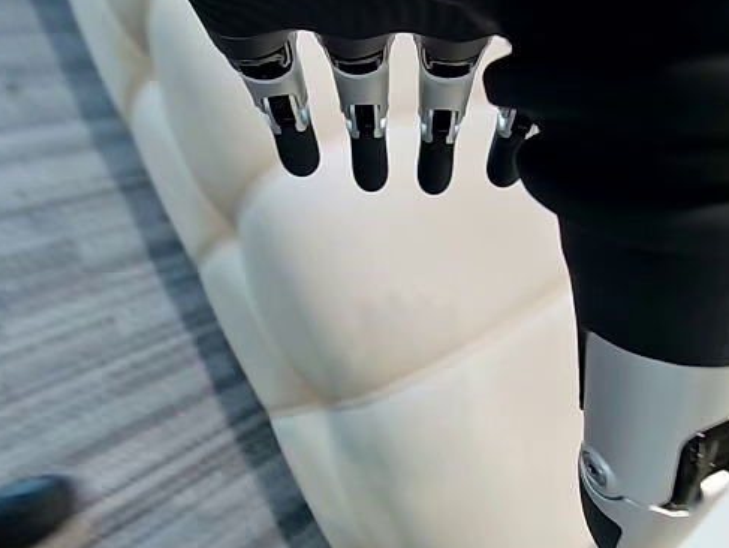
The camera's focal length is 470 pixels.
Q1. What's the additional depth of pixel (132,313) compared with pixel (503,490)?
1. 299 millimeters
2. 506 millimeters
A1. 1.

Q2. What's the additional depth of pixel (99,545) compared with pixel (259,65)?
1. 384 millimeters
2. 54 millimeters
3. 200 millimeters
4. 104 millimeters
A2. 1.

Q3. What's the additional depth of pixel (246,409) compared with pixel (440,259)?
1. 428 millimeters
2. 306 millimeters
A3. 2.

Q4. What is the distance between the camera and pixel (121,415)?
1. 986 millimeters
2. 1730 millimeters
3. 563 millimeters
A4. 3.

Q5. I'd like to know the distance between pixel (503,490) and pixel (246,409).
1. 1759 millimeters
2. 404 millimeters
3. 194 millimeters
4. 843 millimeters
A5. 2.

